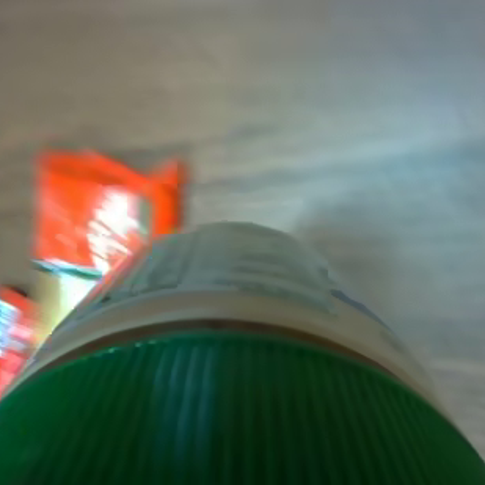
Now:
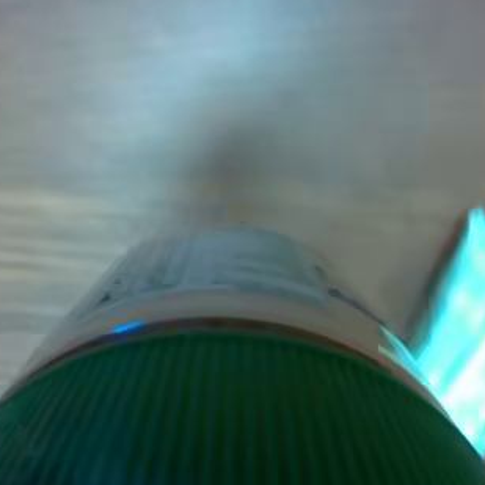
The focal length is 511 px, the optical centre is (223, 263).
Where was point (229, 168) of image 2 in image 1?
out of view
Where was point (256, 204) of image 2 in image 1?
out of view
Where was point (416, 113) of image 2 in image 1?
out of view
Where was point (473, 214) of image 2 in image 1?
out of view
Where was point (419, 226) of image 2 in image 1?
out of view
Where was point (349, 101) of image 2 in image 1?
out of view
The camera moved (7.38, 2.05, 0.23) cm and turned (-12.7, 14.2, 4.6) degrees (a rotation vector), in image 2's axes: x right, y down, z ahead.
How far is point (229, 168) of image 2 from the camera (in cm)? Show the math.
In image 1: out of view, so can't triangulate
Estimated depth ~ 27.8 cm
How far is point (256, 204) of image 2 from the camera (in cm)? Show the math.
In image 1: out of view, so can't triangulate
Estimated depth ~ 28.3 cm
